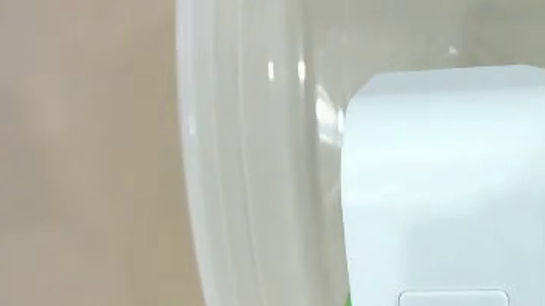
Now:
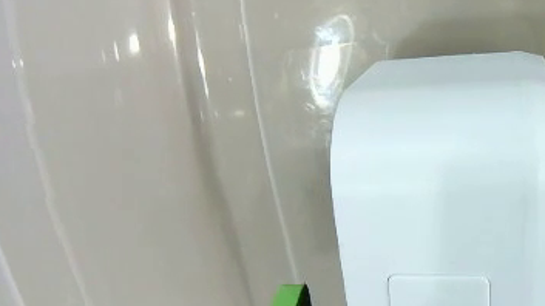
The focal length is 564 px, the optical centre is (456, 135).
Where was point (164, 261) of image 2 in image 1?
[262, 246]
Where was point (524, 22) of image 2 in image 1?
hidden
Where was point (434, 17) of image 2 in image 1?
hidden
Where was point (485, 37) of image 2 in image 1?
hidden
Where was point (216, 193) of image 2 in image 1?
[311, 199]
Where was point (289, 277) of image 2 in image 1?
hidden
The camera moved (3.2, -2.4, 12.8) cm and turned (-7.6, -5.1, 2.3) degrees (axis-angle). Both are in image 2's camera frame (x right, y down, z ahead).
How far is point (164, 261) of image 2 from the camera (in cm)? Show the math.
Same point in image 1: (262, 246)
Lens distortion: too large to triangulate
Depth by eye ≈ 19.9 cm
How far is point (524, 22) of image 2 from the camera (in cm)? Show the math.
Same point in image 1: hidden, so can't triangulate
Depth by eye ≈ 16.6 cm
